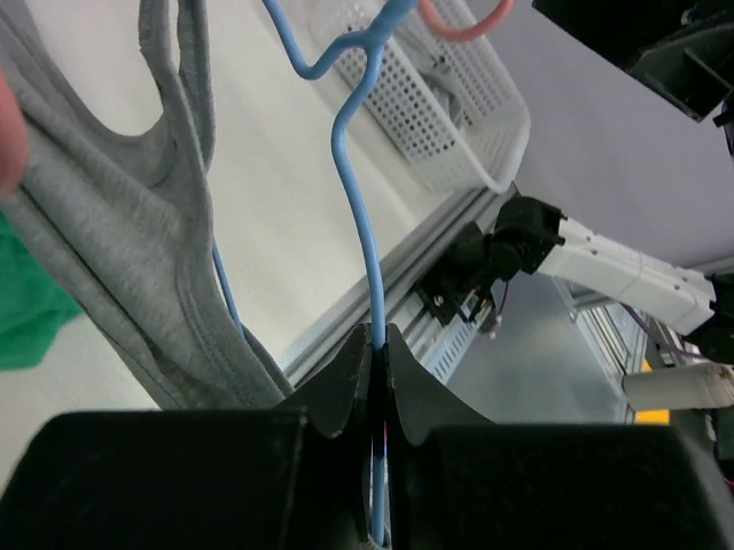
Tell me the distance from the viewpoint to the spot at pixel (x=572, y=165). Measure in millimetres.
About 786 mm from the camera.
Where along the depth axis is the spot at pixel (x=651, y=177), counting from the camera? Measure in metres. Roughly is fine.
I'd estimate 0.73 m.
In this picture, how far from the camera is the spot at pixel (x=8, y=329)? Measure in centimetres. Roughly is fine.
Roughly 26 cm.
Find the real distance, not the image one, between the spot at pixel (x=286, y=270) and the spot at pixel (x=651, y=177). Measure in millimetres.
approx 642 mm
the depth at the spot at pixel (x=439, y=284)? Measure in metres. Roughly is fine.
0.58 m from the camera.
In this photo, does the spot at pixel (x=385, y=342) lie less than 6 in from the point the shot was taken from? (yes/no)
Yes.
